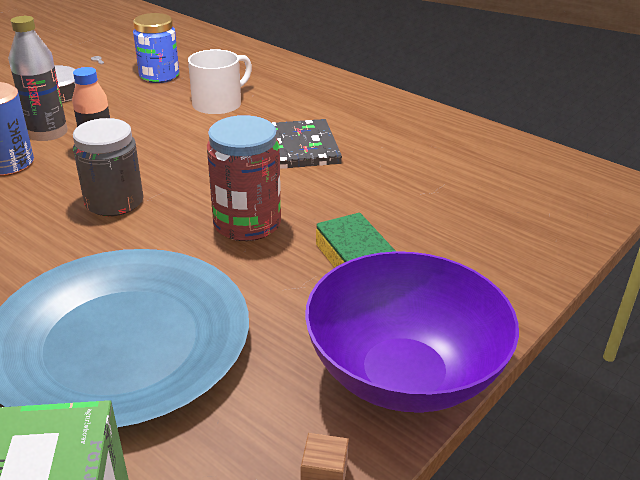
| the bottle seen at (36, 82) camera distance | 103.7 centimeters |
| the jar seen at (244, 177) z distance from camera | 83.1 centimeters |
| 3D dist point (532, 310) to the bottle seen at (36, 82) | 74.4 centimeters |
